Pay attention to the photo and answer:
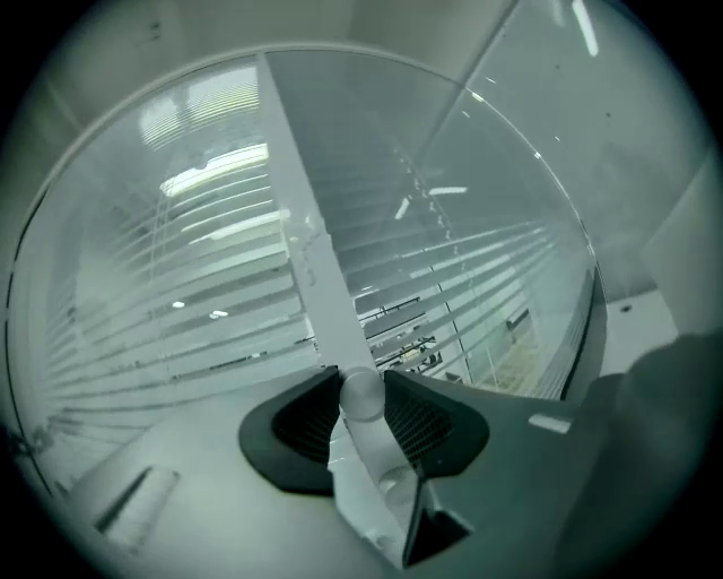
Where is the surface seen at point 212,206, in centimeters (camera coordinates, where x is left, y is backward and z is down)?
(15.8, -13.8, -8.5)

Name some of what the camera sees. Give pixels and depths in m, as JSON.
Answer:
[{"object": "wand", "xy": [364, 403], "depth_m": 0.097}]

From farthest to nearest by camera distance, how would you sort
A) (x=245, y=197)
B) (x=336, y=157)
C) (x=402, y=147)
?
(x=402, y=147), (x=336, y=157), (x=245, y=197)

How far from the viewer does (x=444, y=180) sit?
0.227 meters

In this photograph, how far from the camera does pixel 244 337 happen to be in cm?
12.3

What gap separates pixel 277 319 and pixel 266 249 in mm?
64

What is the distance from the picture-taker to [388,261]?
168 mm

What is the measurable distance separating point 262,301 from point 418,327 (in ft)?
0.467

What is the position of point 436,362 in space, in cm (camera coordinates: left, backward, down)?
(-7.4, -15.0, 7.5)

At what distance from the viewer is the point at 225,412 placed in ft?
0.333

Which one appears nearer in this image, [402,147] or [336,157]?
[336,157]

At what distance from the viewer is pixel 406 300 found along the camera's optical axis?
6.33 inches

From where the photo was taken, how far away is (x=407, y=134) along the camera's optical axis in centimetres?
24.7

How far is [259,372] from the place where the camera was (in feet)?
0.393

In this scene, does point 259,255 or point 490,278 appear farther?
point 490,278

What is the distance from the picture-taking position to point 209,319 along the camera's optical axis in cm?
11.8

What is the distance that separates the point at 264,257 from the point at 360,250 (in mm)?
90

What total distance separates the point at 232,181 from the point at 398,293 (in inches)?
8.84
